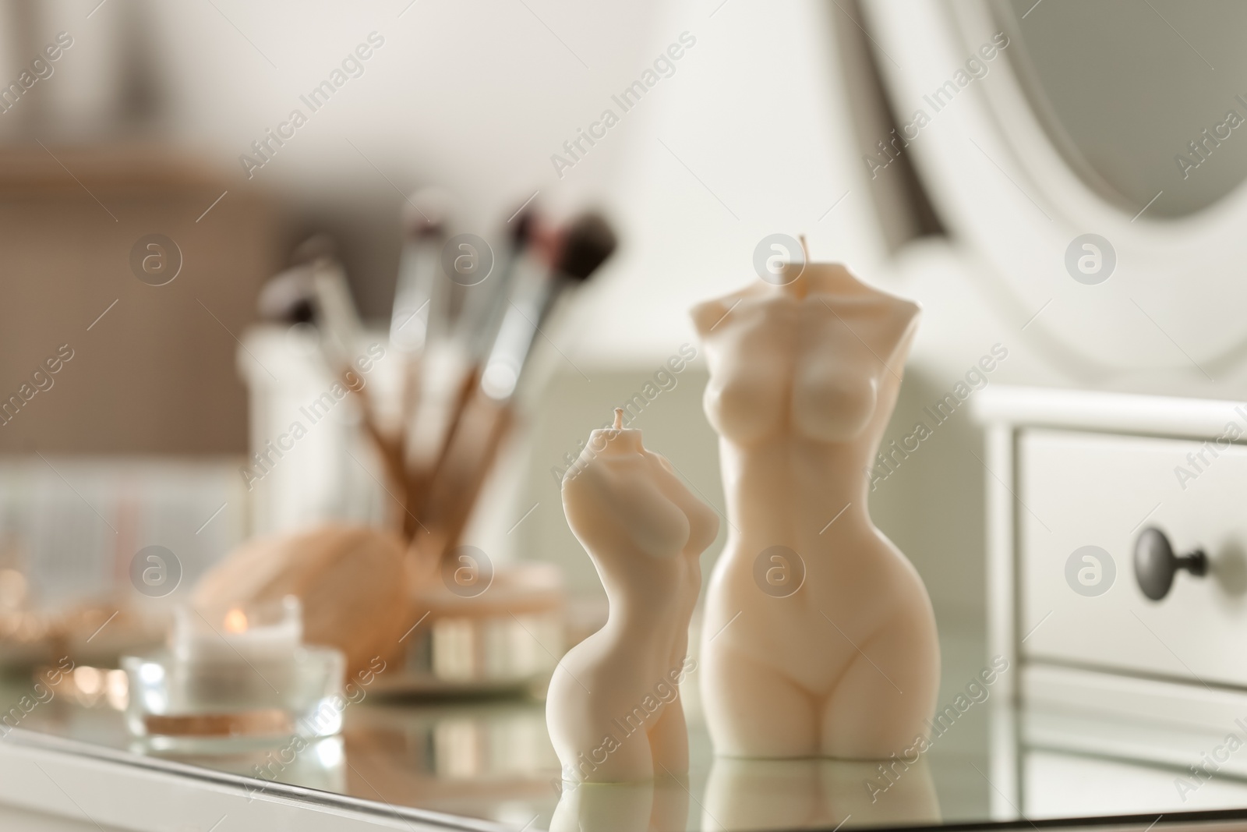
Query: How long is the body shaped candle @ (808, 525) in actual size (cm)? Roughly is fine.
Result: About 12cm.
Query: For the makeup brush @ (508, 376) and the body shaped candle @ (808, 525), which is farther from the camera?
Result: The makeup brush.
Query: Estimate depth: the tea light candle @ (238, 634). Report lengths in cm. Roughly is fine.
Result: About 62cm.
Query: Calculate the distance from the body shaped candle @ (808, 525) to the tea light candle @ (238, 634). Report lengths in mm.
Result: About 170mm.
